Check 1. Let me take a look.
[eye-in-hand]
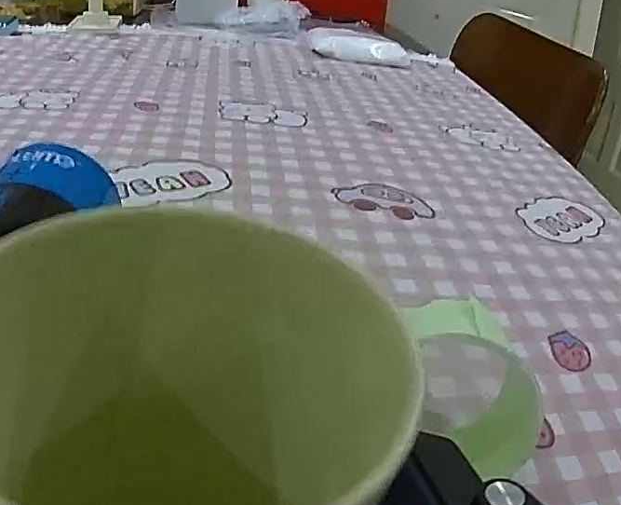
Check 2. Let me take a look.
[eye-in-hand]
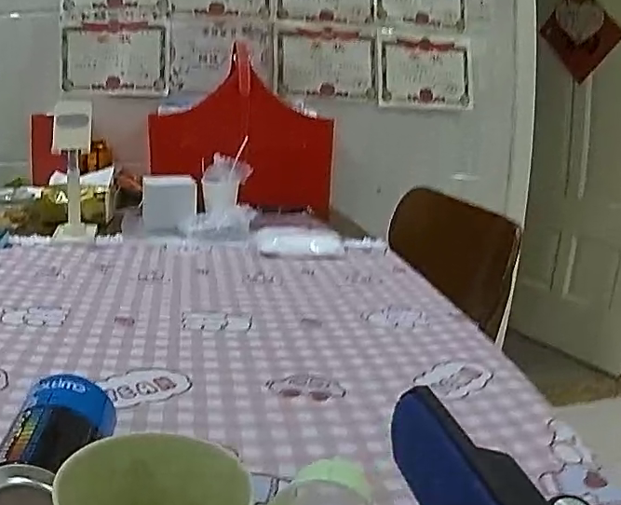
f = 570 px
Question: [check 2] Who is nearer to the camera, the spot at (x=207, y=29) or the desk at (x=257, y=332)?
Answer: The desk at (x=257, y=332)

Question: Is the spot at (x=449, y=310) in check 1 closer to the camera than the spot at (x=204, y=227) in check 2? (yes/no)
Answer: Yes

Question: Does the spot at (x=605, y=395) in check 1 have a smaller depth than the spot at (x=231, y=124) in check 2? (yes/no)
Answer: Yes

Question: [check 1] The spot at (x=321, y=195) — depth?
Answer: ~37.6cm

